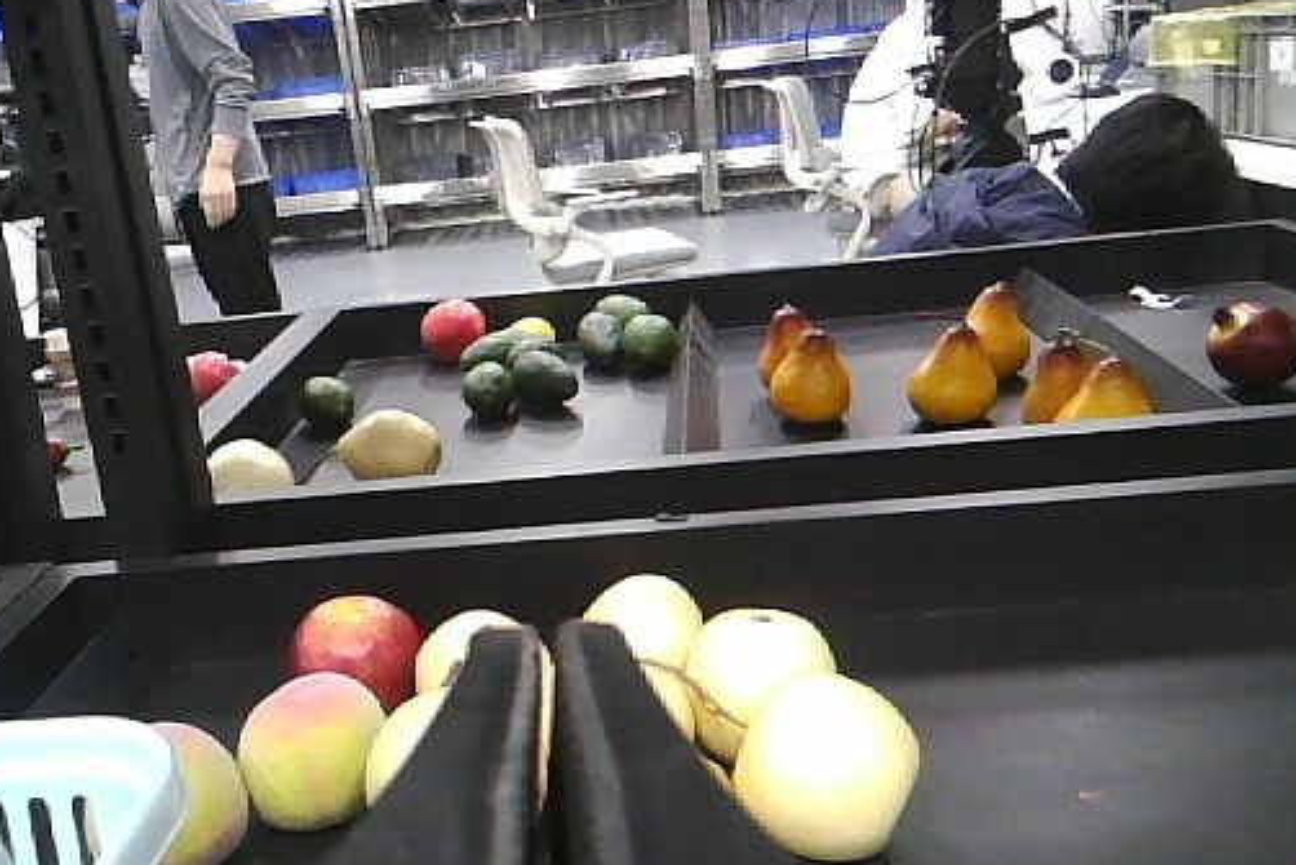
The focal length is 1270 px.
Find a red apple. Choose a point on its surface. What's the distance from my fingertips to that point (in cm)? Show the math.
Where the fingertips would meet: pixel (539, 720), depth ≈ 12.0 cm
Red apple: pixel (1255, 342), depth ≈ 111.0 cm
Ahead = object depth − fingertip depth = 111.0 − 12.0 = 99.0 cm
Right of the fingertips ≈ 61.9 cm
Down from the fingertips ≈ -8.3 cm
Straight-line distance = √(ahead² + right² + down²) = √(99.0² + 61.9² + (-8.3)²) = 117.1 cm
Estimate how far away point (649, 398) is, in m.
1.338
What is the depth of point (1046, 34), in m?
2.173
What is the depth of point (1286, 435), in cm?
87.6
